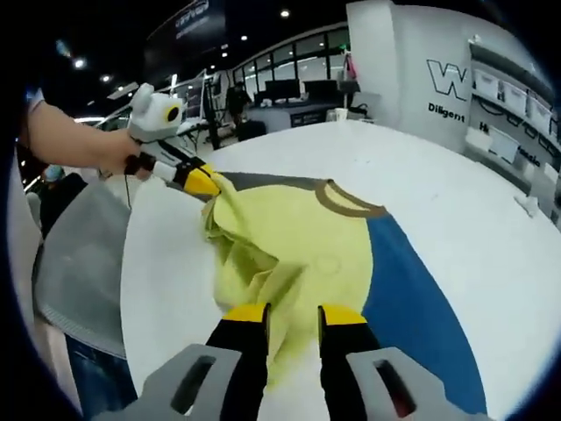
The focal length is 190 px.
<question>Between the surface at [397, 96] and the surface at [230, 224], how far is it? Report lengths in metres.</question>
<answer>2.56 m.</answer>
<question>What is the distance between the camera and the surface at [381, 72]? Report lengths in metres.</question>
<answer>1.59 m.</answer>
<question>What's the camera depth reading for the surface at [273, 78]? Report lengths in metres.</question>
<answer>4.02 m.</answer>
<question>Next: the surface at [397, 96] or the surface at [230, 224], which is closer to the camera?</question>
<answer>The surface at [230, 224].</answer>
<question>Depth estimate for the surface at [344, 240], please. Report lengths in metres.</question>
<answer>0.24 m.</answer>
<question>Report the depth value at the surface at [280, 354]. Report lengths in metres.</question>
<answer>0.14 m.</answer>
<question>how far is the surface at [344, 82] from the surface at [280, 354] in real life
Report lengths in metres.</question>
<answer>2.78 m.</answer>
